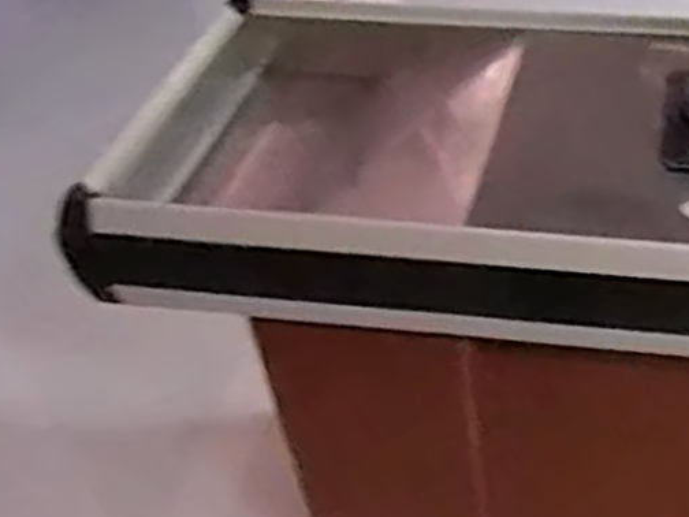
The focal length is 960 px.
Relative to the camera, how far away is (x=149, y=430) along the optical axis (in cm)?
213.8

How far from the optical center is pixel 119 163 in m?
1.373

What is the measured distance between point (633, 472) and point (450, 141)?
1.976 feet

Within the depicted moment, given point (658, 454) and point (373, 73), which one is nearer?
point (658, 454)

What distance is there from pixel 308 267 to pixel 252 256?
6.0cm

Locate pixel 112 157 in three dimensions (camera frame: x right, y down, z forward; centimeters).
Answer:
(-28.9, -12.4, 136.2)

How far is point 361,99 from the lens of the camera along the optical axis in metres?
1.551

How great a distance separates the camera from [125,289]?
3.856 feet

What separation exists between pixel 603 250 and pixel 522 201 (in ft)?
1.450

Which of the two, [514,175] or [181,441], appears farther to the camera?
[181,441]

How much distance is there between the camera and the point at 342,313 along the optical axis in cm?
110.9

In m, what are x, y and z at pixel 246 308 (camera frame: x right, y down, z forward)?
(-0.104, 0.060, 1.138)

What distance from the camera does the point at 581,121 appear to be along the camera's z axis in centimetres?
136.9

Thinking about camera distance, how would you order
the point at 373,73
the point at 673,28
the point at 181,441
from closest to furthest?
the point at 673,28, the point at 373,73, the point at 181,441

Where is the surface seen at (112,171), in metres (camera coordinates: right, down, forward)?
(-0.290, -0.107, 1.363)

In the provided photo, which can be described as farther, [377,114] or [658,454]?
[377,114]

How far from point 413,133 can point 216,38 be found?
12.52 inches

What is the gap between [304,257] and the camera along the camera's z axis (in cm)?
107.4

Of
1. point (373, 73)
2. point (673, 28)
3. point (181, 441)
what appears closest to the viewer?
point (673, 28)

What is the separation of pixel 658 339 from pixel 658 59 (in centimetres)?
49.2

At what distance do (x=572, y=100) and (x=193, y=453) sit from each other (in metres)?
1.165

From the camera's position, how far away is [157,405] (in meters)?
2.146

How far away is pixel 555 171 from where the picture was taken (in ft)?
4.610
